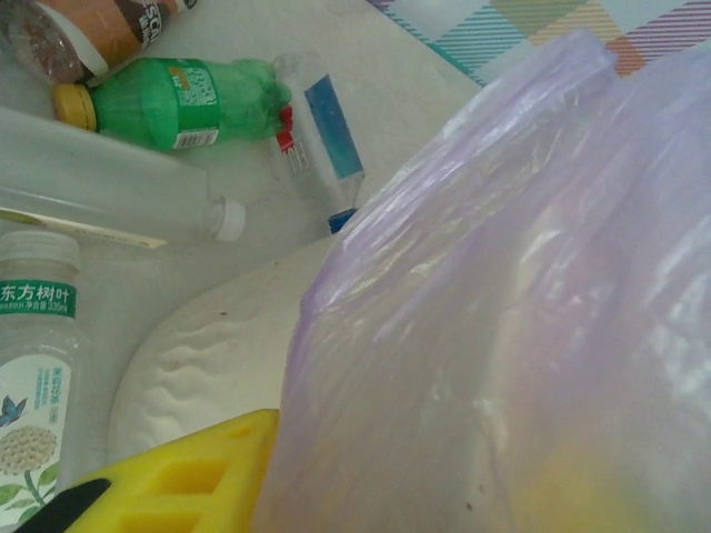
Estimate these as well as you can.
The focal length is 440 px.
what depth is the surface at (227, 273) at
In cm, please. 35.1
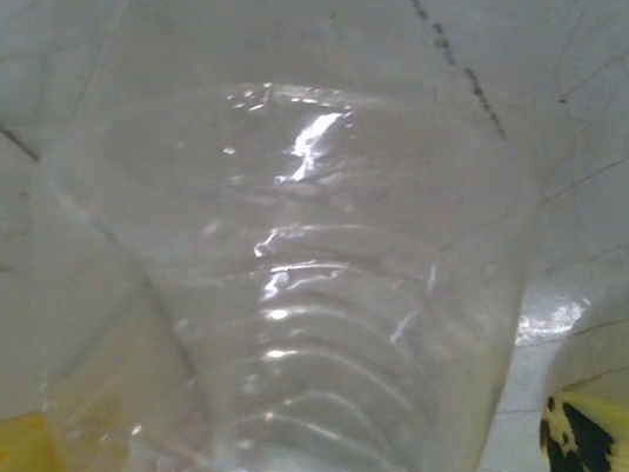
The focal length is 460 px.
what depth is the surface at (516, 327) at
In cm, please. 9.0
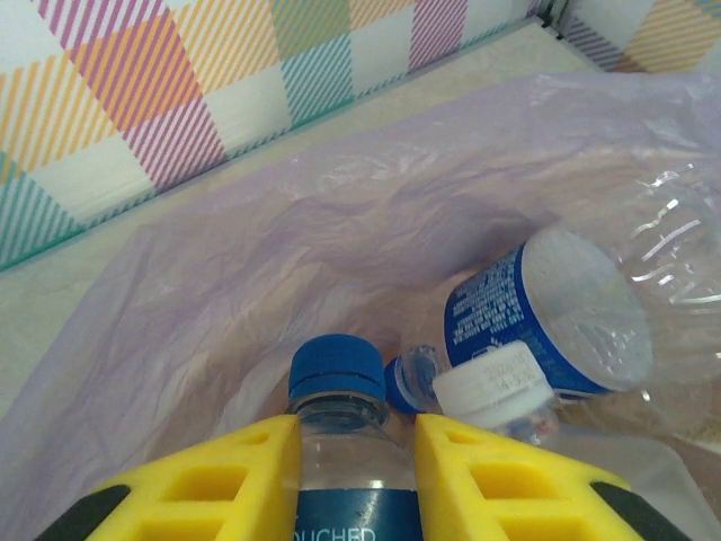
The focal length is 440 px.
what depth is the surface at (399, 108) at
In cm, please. 53.8
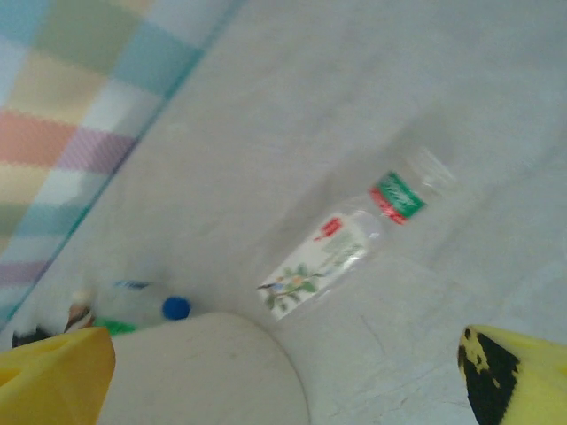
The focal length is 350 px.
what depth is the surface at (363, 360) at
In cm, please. 34.2
